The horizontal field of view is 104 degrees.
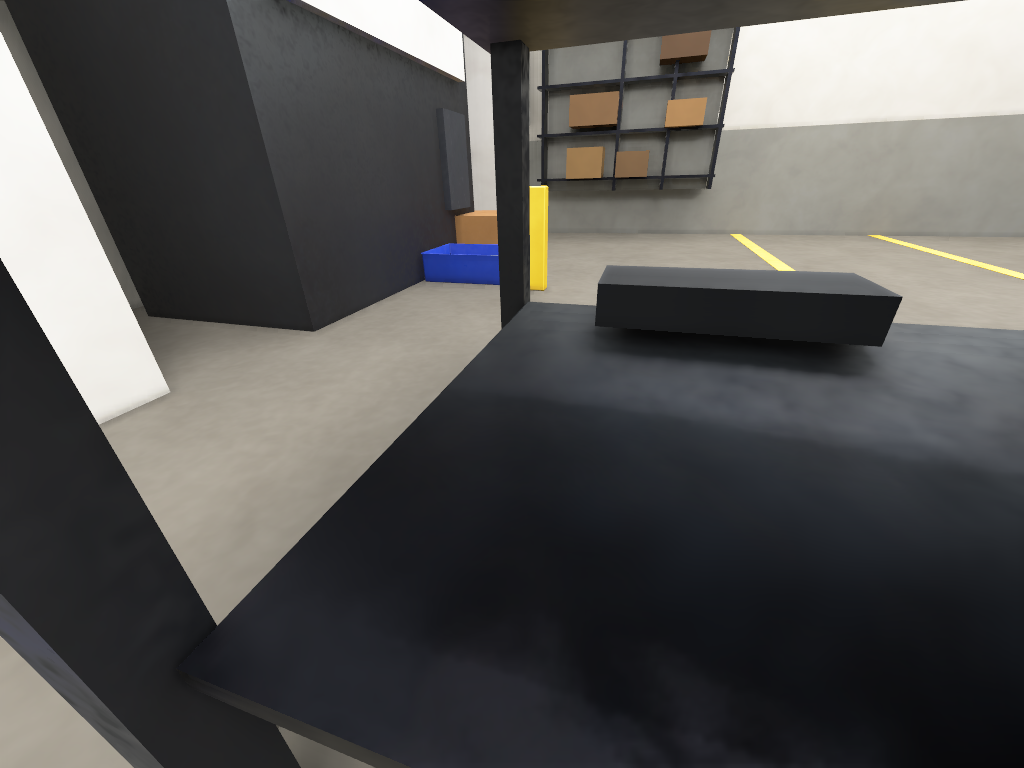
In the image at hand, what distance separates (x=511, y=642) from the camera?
24.4 centimetres

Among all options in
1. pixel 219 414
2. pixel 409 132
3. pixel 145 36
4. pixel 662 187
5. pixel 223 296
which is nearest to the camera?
pixel 219 414

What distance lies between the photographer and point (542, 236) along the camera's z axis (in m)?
2.196

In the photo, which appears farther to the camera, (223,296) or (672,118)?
(672,118)

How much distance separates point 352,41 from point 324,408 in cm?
176.0

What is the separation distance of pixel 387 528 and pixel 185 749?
0.552 ft

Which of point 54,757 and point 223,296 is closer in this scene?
point 54,757

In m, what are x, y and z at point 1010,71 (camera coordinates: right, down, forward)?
(4.008, -2.513, 3.221)

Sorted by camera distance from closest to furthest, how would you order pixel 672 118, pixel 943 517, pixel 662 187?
pixel 943 517, pixel 672 118, pixel 662 187

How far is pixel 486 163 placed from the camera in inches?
145.62

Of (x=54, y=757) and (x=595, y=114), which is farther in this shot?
(x=595, y=114)

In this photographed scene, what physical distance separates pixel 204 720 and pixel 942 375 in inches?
33.82

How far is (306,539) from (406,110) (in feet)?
8.566

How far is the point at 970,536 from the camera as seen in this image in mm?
305

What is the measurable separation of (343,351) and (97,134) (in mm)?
1399

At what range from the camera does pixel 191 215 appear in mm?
1711

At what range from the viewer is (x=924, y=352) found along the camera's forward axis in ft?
1.994

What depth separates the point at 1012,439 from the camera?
16.16 inches

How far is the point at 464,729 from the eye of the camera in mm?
206

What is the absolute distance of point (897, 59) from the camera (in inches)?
132.73

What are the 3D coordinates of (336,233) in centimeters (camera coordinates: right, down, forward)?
(-81.6, -69.9, 186.2)

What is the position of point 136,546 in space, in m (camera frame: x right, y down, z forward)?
(-0.197, 0.085, 0.211)

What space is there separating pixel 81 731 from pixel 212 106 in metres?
1.825
